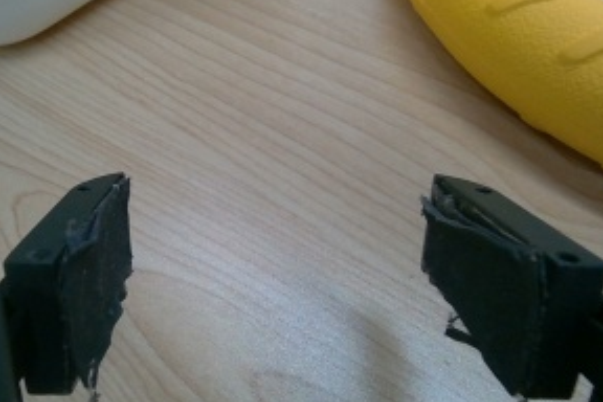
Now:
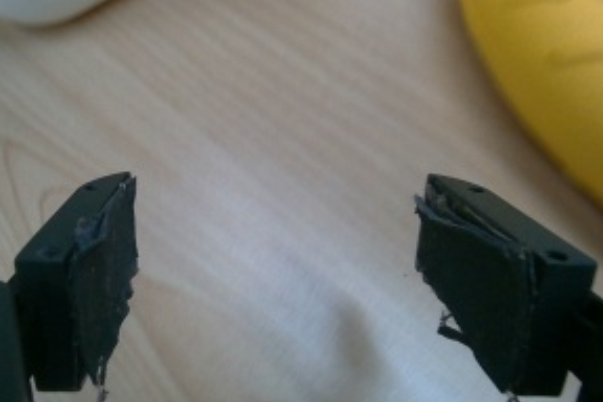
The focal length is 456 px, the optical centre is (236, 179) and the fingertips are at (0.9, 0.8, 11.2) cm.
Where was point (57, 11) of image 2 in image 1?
[22, 29]
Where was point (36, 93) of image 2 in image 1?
[3, 108]
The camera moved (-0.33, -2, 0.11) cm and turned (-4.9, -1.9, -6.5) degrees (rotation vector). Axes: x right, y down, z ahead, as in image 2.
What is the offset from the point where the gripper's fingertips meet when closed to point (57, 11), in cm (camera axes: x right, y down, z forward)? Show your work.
Same point in image 1: (22, 29)
Lens distortion: small
Corrected for the turn = (22, 29) rotated by (4.9, 1.9, 6.5) degrees = (54, -36)
Shift in y = -36 − 11 = -47 px
Pixels from centre = -36 − 179 = -215 px
Depth = (focal length × move down − pixels from centre × move ahead) / shift = (456 × (-2) − (-215) × 0.11) / (-47) = (-912 − (-23.65)) / (-47) = -888.35 / (-47) = 18.9 cm
Right of the camera = (x − centre x) × depth / focal length = (57 − 236) × 18.9 / 456 = -7.4 cm
Down from the camera = (y − centre y) × depth / focal length = (11 − 179) × 18.9 / 456 = -7.0 cm
From the fingertips = (right, down, depth) − fingertips = (-7.4, -7.0, 18.9) − (0.9, 0.8, 11.2) = (-8.3, -7.8, 7.7) cm
Would the fingertips close on that exact spot? no
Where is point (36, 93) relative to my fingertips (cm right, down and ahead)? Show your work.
Same point in image 1: (3, 108)
Lens distortion: small
Corrected for the turn = (3, 108) rotated by (4.9, 1.9, 6.5) degrees = (29, 44)
Shift in y = 44 − 93 = -49 px
Pixels from centre = 44 − 179 = -135 px
Depth = (focal length × move down − pixels from centre × move ahead) / shift = (456 × (-2) − (-135) × 0.11) / (-49) = (-912 − (-14.85)) / (-49) = -897.15 / (-49) = 18.3 cm
Right of the camera = (x − centre x) × depth / focal length = (36 − 236) × 18.3 / 456 = -8.0 cm
Down from the camera = (y − centre y) × depth / focal length = (93 − 179) × 18.3 / 456 = -3.5 cm
From the fingertips = (right, down, depth) − fingertips = (-8.0, -3.5, 18.3) − (0.9, 0.8, 11.2) = (-8.9, -4.3, 7.1) cm
Would the fingertips close on that exact spot? no
